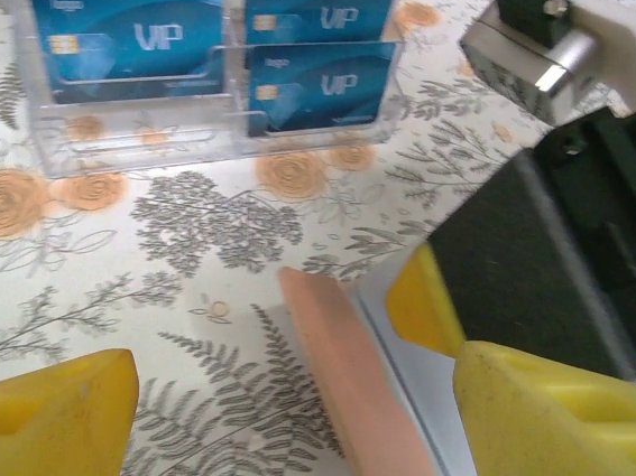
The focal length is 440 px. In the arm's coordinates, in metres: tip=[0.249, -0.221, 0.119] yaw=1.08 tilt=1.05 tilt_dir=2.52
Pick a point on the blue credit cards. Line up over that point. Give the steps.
Blue credit cards: pixel (138, 39)
Going straight down, the gripper lands at: (238, 428)
Error right in the image ≈ -0.065 m
Error up in the image ≈ 0.162 m
Image right, in the arm's axes = (cos(yaw), sin(yaw)) = (cos(1.08), sin(1.08)) = (0.471, 0.882)
Image up, in the arm's axes = (-sin(yaw), cos(yaw)) = (-0.882, 0.471)
Move = error right · image right + error up · image up = -0.065 · (0.471, 0.882) + 0.162 · (-0.882, 0.471) = (-0.173, 0.019) m
Goal = tip + move = (0.249, -0.221) + (-0.173, 0.019) = (0.076, -0.202) m
Length of the move = √((-0.173)² + 0.019²) = 0.174 m
Lined up to begin with (within 0.02 m)? 0.174 ≥ 0.02, so no
